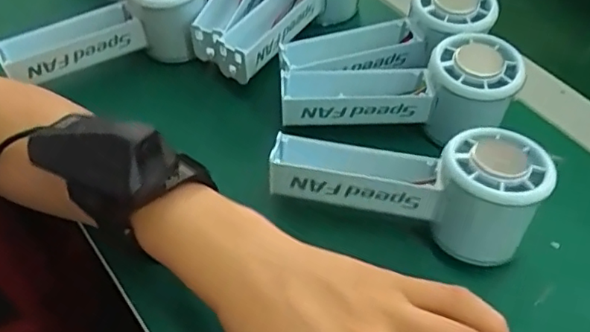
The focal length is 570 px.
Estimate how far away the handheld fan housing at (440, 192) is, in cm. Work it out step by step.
Endpoints: (278, 132), (531, 222)
Real span ≈ 15.5 cm
Apparent span = √((531 - 278)² + (222 - 132)²) = 269 px
Depth = focal length × real span / apparent span = 570 × 15.5 / 269 = 32.8 cm
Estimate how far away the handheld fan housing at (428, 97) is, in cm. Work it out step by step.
Endpoints: (281, 123), (525, 72)
Real span ≈ 16.4 cm
Apparent span = √((525 - 281)² + (123 - 72)²) = 249 px
Depth = focal length × real span / apparent span = 570 × 16.4 / 249 = 37.5 cm
